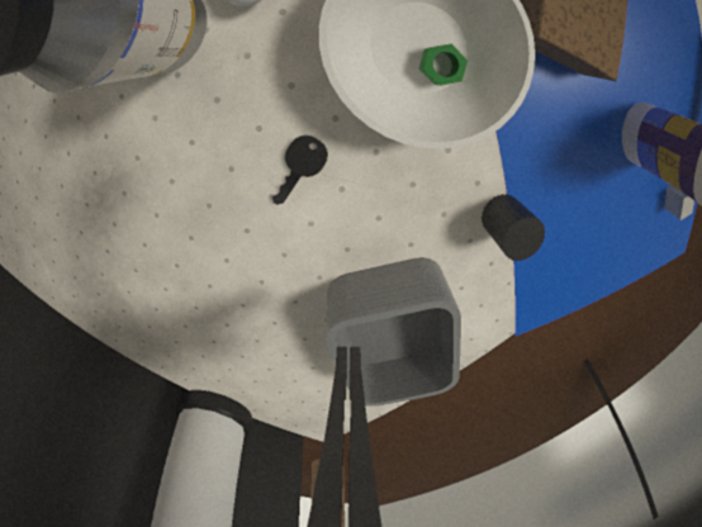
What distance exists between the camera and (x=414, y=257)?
194mm

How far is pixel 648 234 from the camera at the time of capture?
0.187 m

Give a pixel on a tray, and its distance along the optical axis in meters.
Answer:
[399, 341], 0.235 meters

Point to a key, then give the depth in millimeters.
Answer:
(300, 164), 153 millimeters

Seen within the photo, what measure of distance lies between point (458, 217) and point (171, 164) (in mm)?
173

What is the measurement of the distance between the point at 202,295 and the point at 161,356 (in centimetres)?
10.8

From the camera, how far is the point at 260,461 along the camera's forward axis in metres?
0.342

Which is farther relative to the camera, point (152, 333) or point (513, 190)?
point (152, 333)

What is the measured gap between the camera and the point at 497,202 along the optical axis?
165mm

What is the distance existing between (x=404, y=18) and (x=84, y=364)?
1.447 ft

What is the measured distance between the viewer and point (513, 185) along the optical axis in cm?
16.5

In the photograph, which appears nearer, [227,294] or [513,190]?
[513,190]

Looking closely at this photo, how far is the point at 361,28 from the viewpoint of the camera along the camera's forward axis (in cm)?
11.1

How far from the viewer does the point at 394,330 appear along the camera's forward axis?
0.227m

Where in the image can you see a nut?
(455, 63)

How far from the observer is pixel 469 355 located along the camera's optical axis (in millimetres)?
258

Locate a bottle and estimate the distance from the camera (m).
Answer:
[108, 51], 0.058 m

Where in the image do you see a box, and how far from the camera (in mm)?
(567,27), 86 mm

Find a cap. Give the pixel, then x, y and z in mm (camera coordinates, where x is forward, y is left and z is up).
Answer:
(512,227), at (147, -85, 19)

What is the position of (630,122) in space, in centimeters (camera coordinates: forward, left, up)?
(12.9, -18.7, 9.6)

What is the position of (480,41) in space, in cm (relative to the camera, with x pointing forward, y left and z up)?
(11.2, -6.3, 10.8)

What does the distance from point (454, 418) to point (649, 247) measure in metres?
2.484

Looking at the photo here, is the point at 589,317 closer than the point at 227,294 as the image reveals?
No
